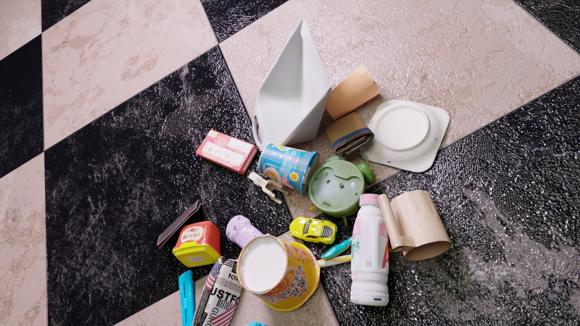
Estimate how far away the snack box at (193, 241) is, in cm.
91.7
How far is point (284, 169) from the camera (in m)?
0.845
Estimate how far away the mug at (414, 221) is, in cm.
74.3
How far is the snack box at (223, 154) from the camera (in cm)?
103.9
